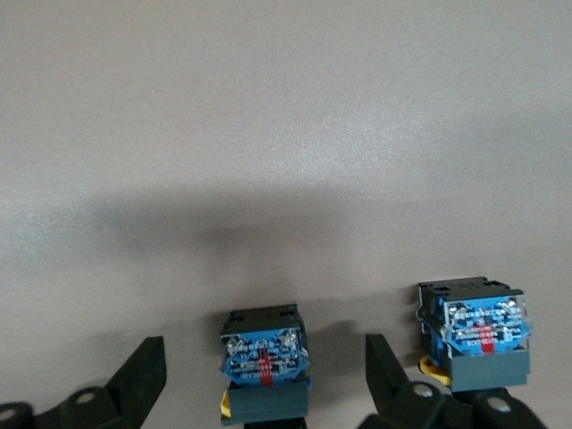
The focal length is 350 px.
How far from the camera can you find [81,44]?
15.0 centimetres

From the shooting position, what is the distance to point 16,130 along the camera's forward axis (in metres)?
0.153

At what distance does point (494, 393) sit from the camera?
0.138 metres

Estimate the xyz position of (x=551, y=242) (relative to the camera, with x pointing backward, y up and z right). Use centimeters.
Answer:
(-16.0, -1.2, 12.3)

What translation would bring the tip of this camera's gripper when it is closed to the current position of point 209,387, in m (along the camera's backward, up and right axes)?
(-0.001, -0.022, -0.027)

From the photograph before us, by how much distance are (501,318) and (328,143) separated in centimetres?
10.0

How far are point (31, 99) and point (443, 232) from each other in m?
0.195

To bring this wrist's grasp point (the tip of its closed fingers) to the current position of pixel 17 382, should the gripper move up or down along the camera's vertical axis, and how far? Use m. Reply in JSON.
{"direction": "down", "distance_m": 0.019}

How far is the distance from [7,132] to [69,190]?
37 mm

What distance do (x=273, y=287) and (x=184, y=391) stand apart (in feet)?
0.220

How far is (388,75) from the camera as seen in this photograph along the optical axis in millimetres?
153

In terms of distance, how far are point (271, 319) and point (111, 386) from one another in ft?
0.205

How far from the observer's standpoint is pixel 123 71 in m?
0.152

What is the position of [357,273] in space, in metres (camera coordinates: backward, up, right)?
(-0.160, -0.027, 0.032)

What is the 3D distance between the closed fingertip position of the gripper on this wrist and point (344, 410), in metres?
0.051

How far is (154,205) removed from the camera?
157mm

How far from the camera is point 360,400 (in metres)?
0.165

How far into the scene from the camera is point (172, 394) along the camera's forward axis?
16.4 cm

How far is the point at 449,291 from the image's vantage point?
14.4 cm

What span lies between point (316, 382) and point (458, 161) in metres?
0.123

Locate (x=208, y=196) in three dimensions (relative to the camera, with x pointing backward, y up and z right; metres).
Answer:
(-0.157, 0.009, -0.036)

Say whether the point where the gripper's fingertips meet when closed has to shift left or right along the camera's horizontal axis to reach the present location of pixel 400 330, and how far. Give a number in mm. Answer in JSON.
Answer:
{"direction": "right", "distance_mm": 64}
